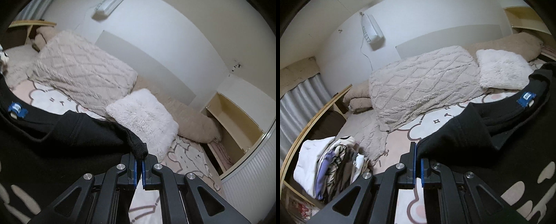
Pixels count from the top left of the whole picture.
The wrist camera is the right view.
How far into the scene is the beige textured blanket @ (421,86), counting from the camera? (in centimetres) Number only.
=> 55.3
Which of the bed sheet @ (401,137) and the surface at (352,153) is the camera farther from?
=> bed sheet @ (401,137)
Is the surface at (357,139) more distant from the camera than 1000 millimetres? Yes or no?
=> No.
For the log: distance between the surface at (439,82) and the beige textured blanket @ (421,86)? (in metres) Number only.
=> 0.096
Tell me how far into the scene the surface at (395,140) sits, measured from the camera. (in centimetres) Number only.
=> 51.1
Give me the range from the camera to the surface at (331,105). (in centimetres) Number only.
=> 62.1
